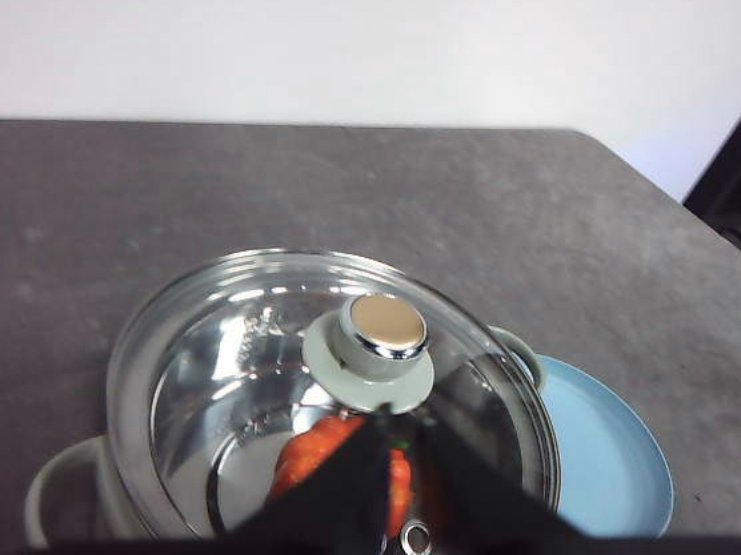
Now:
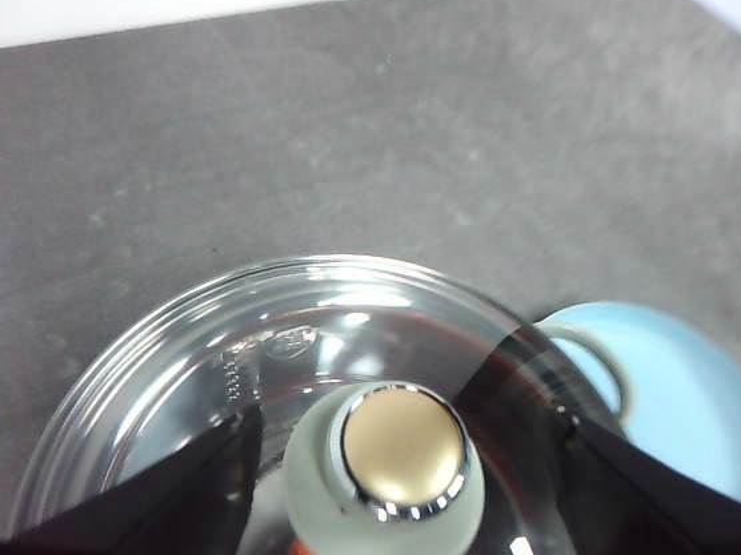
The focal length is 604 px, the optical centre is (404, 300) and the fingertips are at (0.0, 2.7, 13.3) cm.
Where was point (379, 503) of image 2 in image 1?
[371, 346]
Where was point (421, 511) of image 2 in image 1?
[397, 355]
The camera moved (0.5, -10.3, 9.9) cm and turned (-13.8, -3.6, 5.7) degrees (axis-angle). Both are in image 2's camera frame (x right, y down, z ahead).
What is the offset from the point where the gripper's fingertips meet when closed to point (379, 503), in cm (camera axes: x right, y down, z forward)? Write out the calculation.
Same point in image 1: (371, 346)
Lens distortion: small
Corrected for the turn = (371, 346) rotated by (13.8, 3.6, -5.7) degrees = (406, 201)
Parallax in y = 201 - 503 = -302 px
Pixels from centre = 201 - 300 = -99 px
Depth = (focal length * move down - pixels from centre * move ahead) / parallax = (604 * (-10.3) - (-99) * 9.9) / (-302) = (-6221.2 - (-980.1)) / (-302) = -5241.1 / (-302) = 17.4 cm
Right of the camera = (x - centre x) * depth / focal length = (379 - 404) * 17.4 / 604 = -0.7 cm
Down from the camera = (y - centre y) * depth / focal length = (503 - 300) * 17.4 / 604 = 5.8 cm
From the fingertips = (right, down, depth) - fingertips = (-0.7, 5.8, 17.4) - (0.0, 2.7, 13.3) = (-0.7, 3.1, 4.1) cm
Is that point where the fingertips would close? no
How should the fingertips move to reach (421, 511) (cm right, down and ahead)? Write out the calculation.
Same point in image 1: (397, 355)
Lens distortion: small
Corrected for the turn = (397, 355) rotated by (13.8, 3.6, -5.7) degrees = (433, 207)
Parallax in y = 207 - 511 = -304 px
Pixels from centre = 207 - 300 = -93 px
Depth = (focal length * move down - pixels from centre * move ahead) / parallax = (604 * (-10.3) - (-93) * 9.9) / (-304) = (-6221.2 - (-920.7)) / (-304) = -5300.5 / (-304) = 17.4 cm
Right of the camera = (x - centre x) * depth / focal length = (421 - 404) * 17.4 / 604 = 0.5 cm
Down from the camera = (y - centre y) * depth / focal length = (511 - 300) * 17.4 / 604 = 6.1 cm
From the fingertips = (right, down, depth) - fingertips = (0.5, 6.1, 17.4) - (0.0, 2.7, 13.3) = (0.5, 3.4, 4.1) cm
Is that point where the fingertips would close? no
